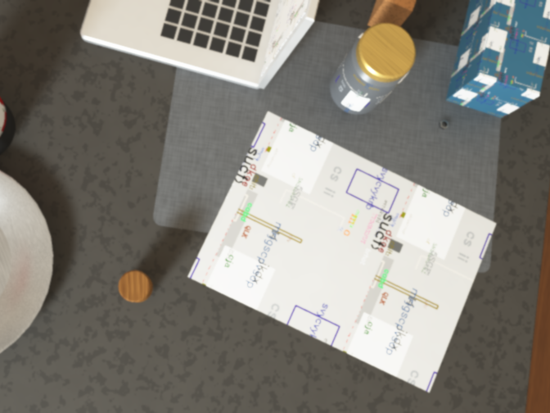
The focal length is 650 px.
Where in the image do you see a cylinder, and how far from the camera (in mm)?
[135,286], 639 mm

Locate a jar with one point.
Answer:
(372, 68)

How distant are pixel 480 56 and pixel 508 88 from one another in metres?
0.05

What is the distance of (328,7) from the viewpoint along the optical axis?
30.92 inches

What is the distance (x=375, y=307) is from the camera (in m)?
0.74

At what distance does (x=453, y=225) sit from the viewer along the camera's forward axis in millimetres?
767

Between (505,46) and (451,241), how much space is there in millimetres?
223

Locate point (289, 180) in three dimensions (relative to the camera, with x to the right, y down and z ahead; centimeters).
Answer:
(1.6, -2.9, 74.6)

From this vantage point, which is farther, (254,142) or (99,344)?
(254,142)

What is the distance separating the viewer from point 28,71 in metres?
0.72

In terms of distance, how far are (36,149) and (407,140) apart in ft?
1.39

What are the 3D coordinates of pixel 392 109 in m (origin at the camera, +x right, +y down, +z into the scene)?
(0.138, -0.114, 0.777)

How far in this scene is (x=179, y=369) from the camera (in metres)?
0.70

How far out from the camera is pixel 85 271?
2.290 ft

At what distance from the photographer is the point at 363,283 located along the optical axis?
741mm

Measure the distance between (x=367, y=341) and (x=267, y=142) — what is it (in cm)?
24.9

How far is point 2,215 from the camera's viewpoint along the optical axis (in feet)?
2.25
